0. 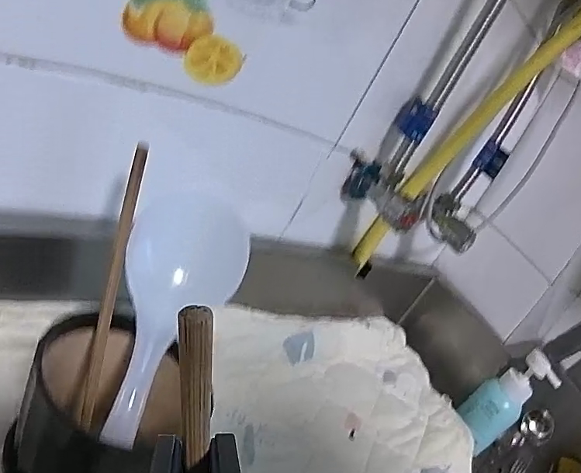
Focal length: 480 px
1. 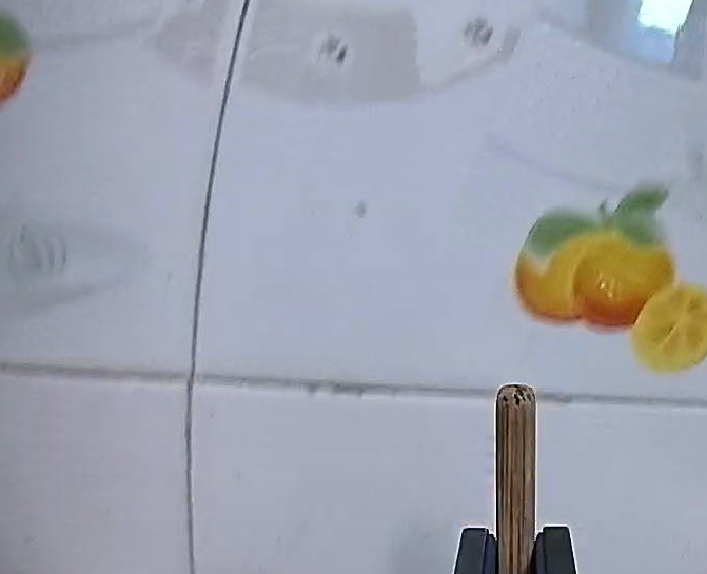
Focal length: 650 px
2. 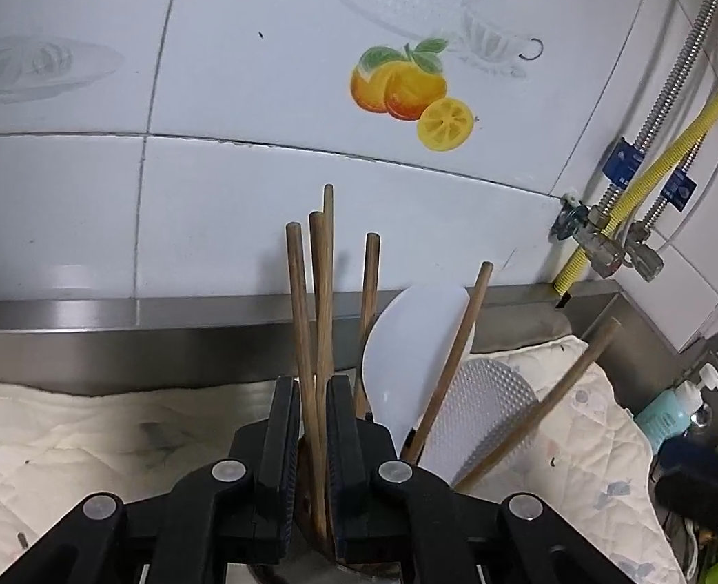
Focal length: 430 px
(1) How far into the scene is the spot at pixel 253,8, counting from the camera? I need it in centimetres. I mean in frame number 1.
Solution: 16.8 cm from the camera.
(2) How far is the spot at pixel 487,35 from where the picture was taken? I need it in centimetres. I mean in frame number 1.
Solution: Around 18.1 cm.
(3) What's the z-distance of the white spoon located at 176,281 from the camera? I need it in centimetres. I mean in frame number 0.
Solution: Roughly 27.7 cm.
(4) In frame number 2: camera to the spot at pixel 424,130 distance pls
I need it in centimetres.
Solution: It's 24.9 cm away.
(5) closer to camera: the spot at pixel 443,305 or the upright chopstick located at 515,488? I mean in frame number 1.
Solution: The upright chopstick located at 515,488 is nearer the lens.
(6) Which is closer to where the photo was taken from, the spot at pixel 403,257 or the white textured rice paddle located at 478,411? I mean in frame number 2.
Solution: That would be the white textured rice paddle located at 478,411.
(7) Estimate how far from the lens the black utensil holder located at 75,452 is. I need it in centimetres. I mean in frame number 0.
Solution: Its depth is about 19.6 cm.
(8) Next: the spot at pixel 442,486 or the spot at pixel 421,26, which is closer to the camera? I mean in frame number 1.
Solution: The spot at pixel 421,26, by the look of it.
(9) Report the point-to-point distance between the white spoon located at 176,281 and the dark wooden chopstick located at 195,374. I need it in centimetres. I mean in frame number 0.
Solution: Best guess: 17.9 cm.
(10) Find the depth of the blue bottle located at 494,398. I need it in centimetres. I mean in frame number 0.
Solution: 54.4 cm from the camera.
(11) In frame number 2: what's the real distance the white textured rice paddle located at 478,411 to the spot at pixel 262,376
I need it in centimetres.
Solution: Approximately 15.7 cm.
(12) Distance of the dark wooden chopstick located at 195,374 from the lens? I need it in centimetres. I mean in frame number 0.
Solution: The camera is 10.4 cm from the dark wooden chopstick located at 195,374.
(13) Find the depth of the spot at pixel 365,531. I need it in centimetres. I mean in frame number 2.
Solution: About 7.1 cm.
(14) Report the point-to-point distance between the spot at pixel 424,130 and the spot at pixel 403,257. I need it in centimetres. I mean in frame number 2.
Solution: I get 10.7 cm.
